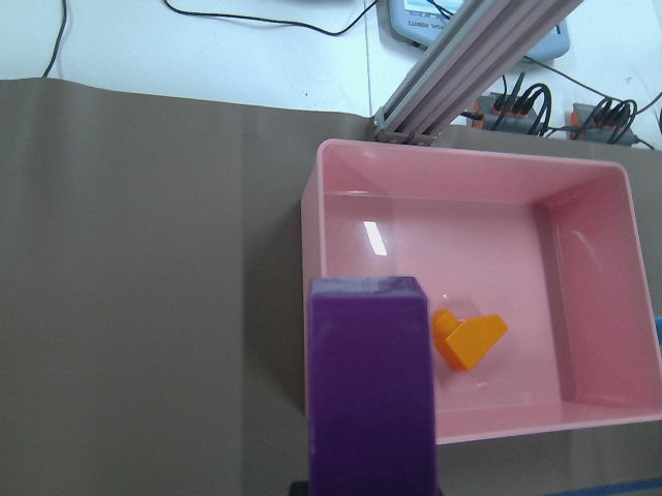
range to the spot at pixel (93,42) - 57.9 centimeters
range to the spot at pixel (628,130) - 71.2 centimeters
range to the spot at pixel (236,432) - 39.3 centimeters
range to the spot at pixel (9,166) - 40.9 centimeters
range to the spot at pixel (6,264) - 38.5 centimeters
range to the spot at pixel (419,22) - 66.7 centimeters
